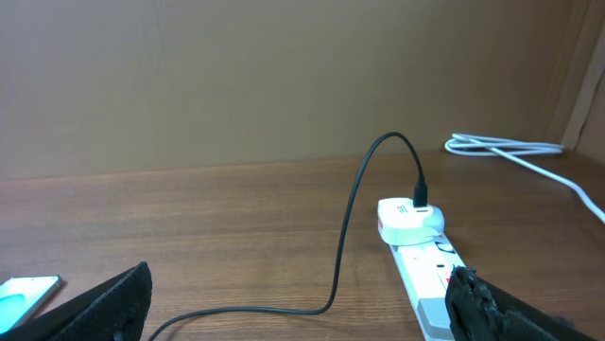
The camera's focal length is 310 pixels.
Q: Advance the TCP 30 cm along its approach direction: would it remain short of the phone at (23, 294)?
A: No
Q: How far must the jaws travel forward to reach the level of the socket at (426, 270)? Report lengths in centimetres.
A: Approx. 16.5 cm
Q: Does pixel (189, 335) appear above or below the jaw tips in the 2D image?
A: Below
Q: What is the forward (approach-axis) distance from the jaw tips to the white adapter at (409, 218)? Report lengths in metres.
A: Approx. 0.210 m
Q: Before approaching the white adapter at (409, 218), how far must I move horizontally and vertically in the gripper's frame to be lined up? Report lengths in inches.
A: Right by 4.6 in, down by 4.5 in
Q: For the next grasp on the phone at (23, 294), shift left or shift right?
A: Left
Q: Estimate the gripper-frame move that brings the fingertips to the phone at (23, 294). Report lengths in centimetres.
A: Left by 30.7 cm, down by 19.3 cm, forward by 17.5 cm
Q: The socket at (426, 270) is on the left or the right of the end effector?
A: Right
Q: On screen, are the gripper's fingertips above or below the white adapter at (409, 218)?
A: Below
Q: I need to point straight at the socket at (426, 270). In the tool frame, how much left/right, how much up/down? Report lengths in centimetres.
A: Right by 12.6 cm, down by 14.7 cm
